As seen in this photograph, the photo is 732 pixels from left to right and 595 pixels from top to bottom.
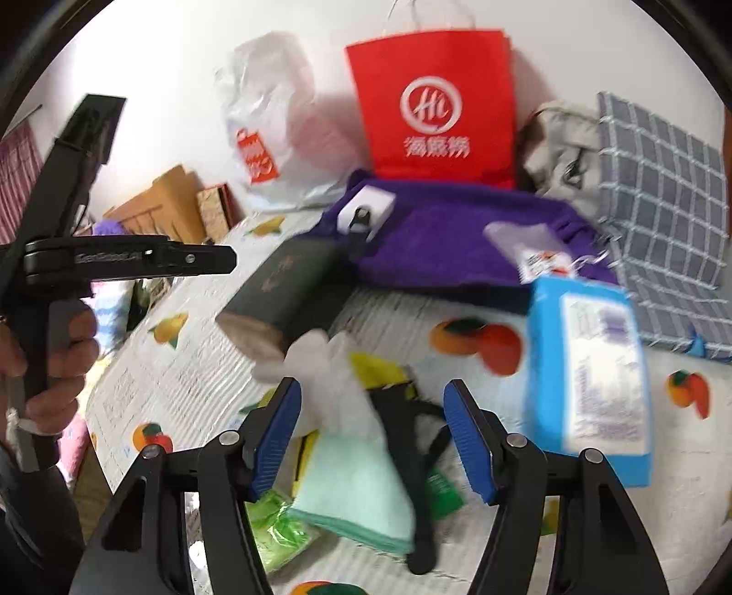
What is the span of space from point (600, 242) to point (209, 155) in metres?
0.973

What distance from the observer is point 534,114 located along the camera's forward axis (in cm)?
28.4

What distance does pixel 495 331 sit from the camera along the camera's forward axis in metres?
0.235

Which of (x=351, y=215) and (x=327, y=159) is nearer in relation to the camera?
(x=351, y=215)

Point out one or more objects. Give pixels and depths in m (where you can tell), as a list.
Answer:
- grey checked cloth (664, 220)
- black strap (407, 458): 0.153 m
- white cloth (339, 380): 0.158 m
- grey bag (563, 147): 0.274 m
- mint green towel (357, 494): 0.118 m
- blue tissue pack (590, 375): 0.128 m

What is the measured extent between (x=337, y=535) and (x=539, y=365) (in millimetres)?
173

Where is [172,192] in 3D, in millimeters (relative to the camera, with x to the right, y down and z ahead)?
(-664, -393, 701)

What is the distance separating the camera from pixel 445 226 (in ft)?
1.167

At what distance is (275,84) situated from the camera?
0.296m

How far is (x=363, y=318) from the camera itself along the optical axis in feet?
0.904

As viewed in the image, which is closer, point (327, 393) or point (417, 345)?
point (327, 393)

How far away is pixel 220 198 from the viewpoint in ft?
2.435

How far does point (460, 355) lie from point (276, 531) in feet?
0.639

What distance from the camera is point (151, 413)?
0.231 m

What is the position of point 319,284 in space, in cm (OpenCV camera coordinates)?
(-4.6, -2.3, 24.1)

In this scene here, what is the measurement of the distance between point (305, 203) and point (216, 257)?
1.092ft

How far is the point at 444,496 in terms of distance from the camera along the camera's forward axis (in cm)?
14.7

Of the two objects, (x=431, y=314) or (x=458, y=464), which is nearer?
(x=458, y=464)
